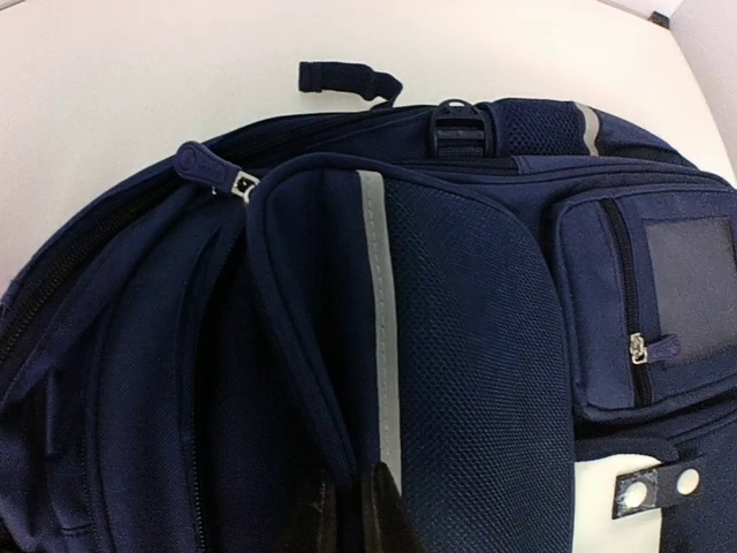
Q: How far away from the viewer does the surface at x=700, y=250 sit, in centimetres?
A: 19.3cm.
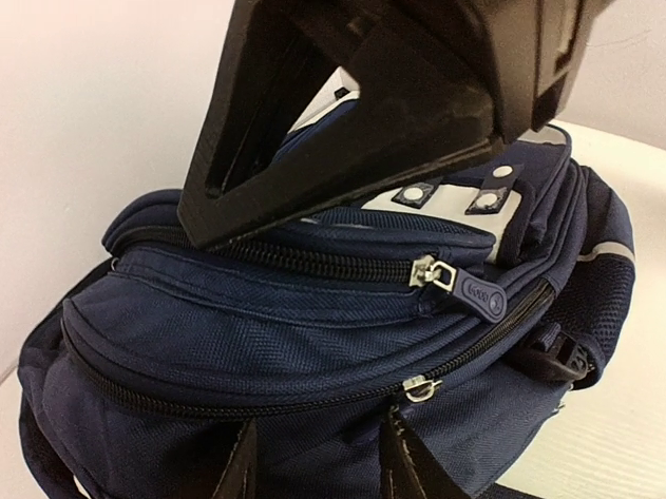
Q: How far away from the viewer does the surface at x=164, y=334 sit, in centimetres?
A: 9.5cm.
